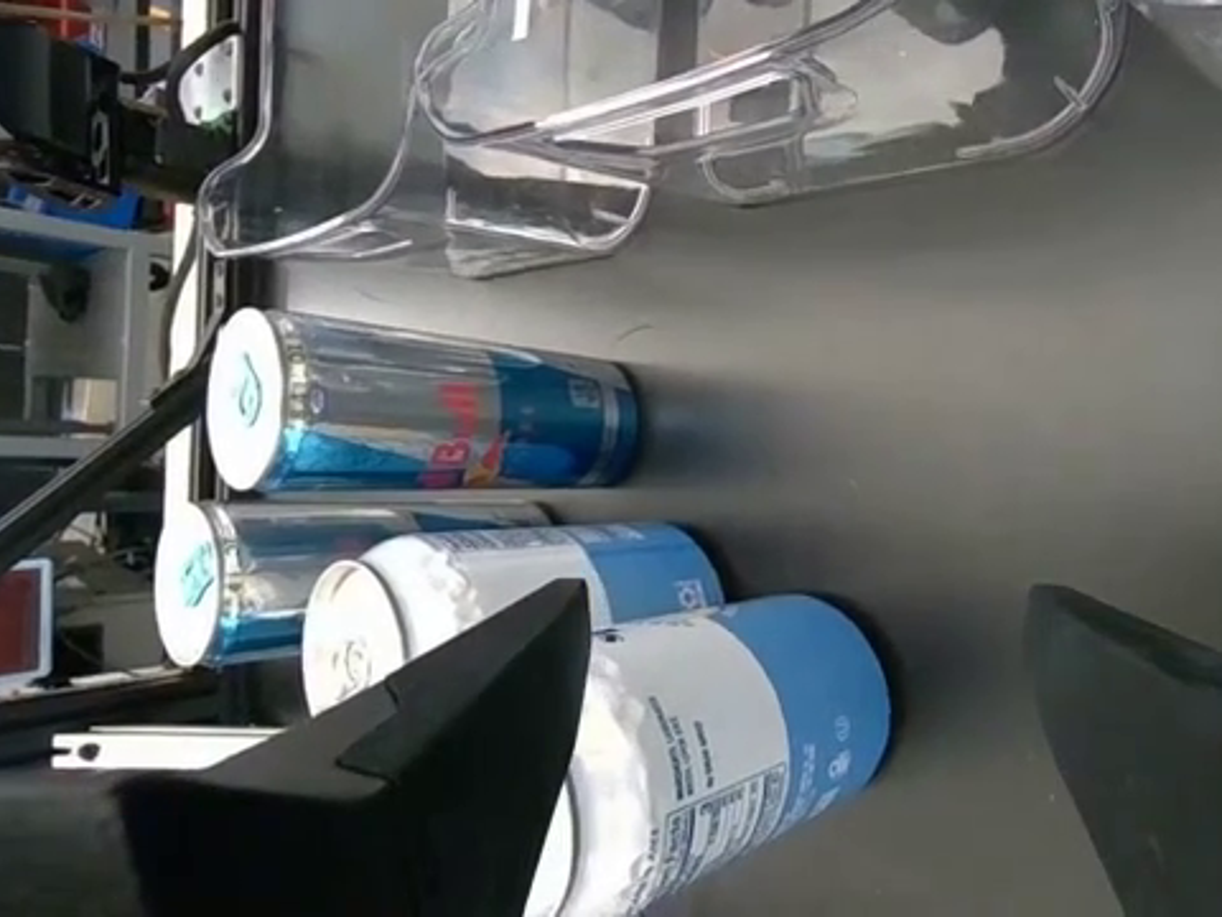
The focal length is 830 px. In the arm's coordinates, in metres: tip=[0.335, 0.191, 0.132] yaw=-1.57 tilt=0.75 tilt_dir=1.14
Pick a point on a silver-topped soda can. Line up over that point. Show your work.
Silver-topped soda can: pixel (398, 599)
Where the gripper would land: (1109, 507)
Error right in the image ≈ -0.141 m
Error up in the image ≈ -0.025 m
Image right, in the arm's axes = (cos(yaw), sin(yaw)) = (cos(-1.57), sin(-1.57)) = (0.001, -1.000)
Image up, in the arm's axes = (-sin(yaw), cos(yaw)) = (1.000, 0.001)
Move = error right · image right + error up · image up = -0.141 · (0.001, -1.000) + (-0.025) · (1.000, 0.001) = (-0.025, 0.141) m
Target = tip + move = (0.335, 0.191) + (-0.025, 0.141) = (0.310, 0.332) m
Distance to move = √((-0.025)² + 0.141²) = 0.143 m
Lined up before moving (within 0.02 m)? 0.143 ≥ 0.02, so no
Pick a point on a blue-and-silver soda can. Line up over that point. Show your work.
Blue-and-silver soda can: pixel (352, 406)
Where the gripper would land: (1109, 507)
Error right in the image ≈ -0.173 m
Error up in the image ≈ 0.026 m
Image right, in the arm's axes = (cos(yaw), sin(yaw)) = (cos(-1.57), sin(-1.57)) = (0.001, -1.000)
Image up, in the arm's axes = (-sin(yaw), cos(yaw)) = (1.000, 0.001)
Move = error right · image right + error up · image up = -0.173 · (0.001, -1.000) + 0.026 · (1.000, 0.001) = (0.026, 0.173) m
Target = tip + move = (0.335, 0.191) + (0.026, 0.173) = (0.361, 0.364) m
Distance to move = √(0.026² + 0.173²) = 0.175 m
Lined up before moving (within 0.02 m)? 0.175 ≥ 0.02, so no
